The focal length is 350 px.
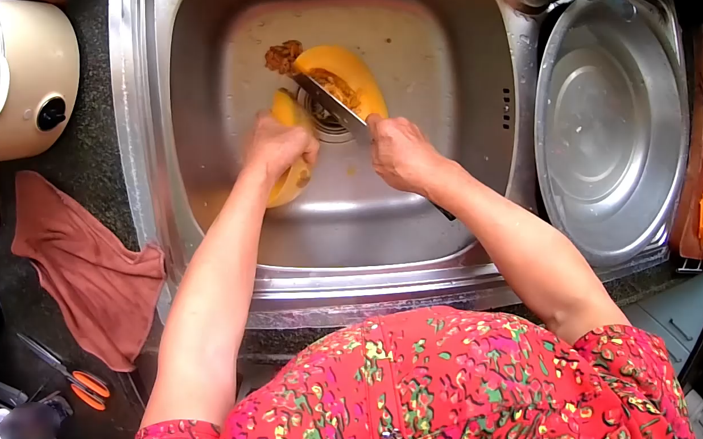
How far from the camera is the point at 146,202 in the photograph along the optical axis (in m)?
0.31

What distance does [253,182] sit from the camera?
0.33 metres

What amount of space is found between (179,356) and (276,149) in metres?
0.22

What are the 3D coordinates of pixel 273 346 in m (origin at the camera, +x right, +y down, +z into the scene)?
(-0.086, 0.147, 0.377)

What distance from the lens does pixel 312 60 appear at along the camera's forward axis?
1.285ft

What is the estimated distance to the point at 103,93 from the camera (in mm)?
266

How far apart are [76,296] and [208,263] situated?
0.768 ft

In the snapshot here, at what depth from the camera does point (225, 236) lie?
0.30 meters

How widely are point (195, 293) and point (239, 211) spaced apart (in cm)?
9.1

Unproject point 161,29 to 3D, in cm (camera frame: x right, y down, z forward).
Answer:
(-18.1, -18.8, 27.0)

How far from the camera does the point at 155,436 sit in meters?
0.17

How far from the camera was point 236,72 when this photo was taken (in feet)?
1.42

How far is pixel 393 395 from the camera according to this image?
0.662ft

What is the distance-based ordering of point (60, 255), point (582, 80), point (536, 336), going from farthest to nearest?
point (582, 80), point (60, 255), point (536, 336)

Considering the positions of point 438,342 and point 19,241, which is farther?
point 19,241

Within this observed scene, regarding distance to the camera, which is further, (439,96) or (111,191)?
(439,96)

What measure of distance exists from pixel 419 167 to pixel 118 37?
0.33 metres

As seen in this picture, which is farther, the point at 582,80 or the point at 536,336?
the point at 582,80

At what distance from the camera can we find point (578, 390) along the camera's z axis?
158 mm

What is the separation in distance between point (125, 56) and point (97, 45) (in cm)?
4.1

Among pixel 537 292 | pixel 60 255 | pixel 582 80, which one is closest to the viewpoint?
pixel 537 292

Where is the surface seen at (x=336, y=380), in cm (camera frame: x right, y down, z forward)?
(-0.6, 10.6, 21.3)

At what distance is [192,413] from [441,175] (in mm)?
292
